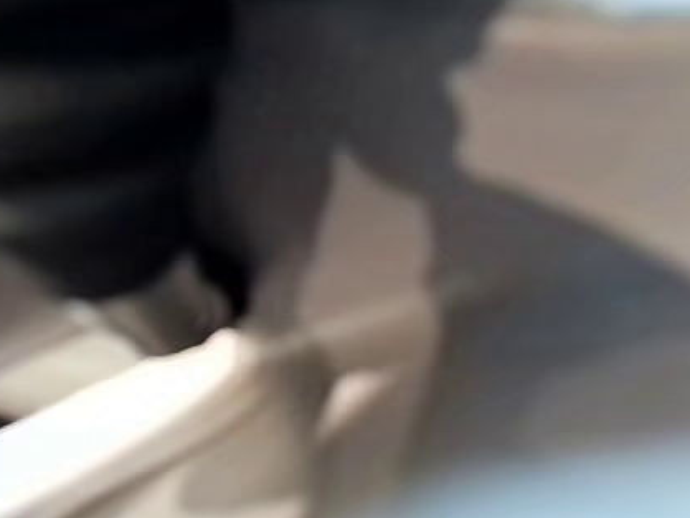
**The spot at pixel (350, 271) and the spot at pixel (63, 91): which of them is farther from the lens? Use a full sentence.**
Of the pair the spot at pixel (350, 271) and the spot at pixel (63, 91), the one farther out is the spot at pixel (350, 271).

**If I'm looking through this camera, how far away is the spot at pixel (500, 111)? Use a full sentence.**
The spot at pixel (500, 111) sits 70 millimetres from the camera.

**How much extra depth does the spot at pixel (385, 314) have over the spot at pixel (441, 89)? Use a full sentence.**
The front-to-back separation from the spot at pixel (441, 89) back to the spot at pixel (385, 314) is 26 millimetres.

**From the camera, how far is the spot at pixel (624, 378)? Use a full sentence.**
The range from the camera to the spot at pixel (624, 378) is 85 millimetres.

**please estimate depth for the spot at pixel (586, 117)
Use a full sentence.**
The distance from the camera to the spot at pixel (586, 117) is 70 millimetres.

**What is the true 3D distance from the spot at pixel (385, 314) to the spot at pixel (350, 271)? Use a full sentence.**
The actual distance between the spot at pixel (385, 314) and the spot at pixel (350, 271) is close to 12 millimetres.

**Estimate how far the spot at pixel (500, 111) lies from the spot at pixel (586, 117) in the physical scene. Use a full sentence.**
A straight line from the spot at pixel (586, 117) to the spot at pixel (500, 111) would be 11 millimetres long.

